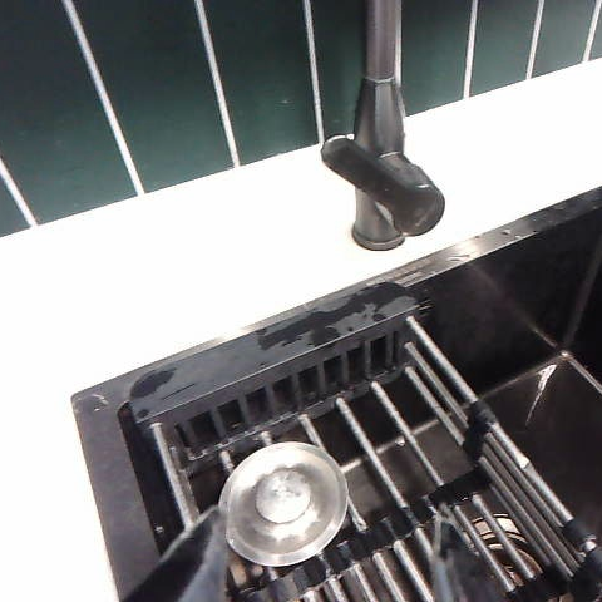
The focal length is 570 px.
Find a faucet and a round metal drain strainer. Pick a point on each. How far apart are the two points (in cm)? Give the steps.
Faucet: pixel (398, 201), depth ~ 37.9 cm
Round metal drain strainer: pixel (284, 498), depth ~ 37.9 cm
Gap across the image ~ 21.2 cm
Depth gap = 37.9 - 37.9 = 0.0 cm
Total distance = sqrt(gap across the image**2 + depth gap**2) = sqrt(21.2**2 + 0.0**2) = 21.2 cm
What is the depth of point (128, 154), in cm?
41.6
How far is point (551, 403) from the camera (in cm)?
61.3
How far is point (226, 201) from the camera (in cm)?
46.8
